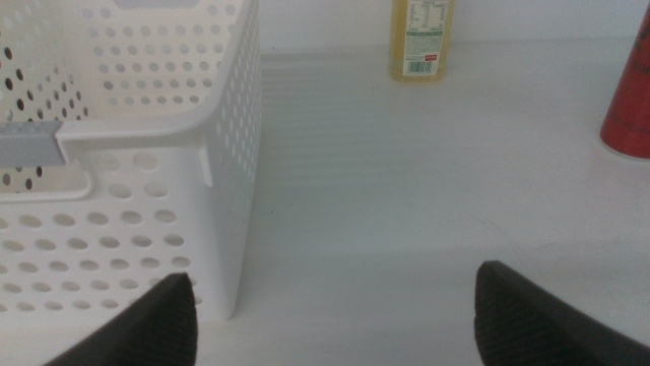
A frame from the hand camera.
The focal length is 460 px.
how far away is the yellow bottle at pixel <421, 46> from the dustbin at pixel <153, 132>
Use m. 0.375 m
Is the gap between the camera and the yellow bottle at pixel <421, 46> smaller than 0.2 m? No
Hey, which is nearer the camera, the point at <53, 231> or the point at <293, 201>? The point at <53, 231>
The dustbin at pixel <153, 132> and the point at <453, 84>: how much farther off is the second one? Use m. 0.353 m
How far are the point at <457, 135> and the can at pixel <630, 103> from each other? Use m. 0.138 m
Is the can at pixel <630, 103> less than 0.2 m from the camera? No
How far apart, point to point, are the point at <150, 46> and the point at <453, 84>? Use m. 0.324 m
At what distance from the camera does the point at <150, 46> appear? Use m. 0.412 m
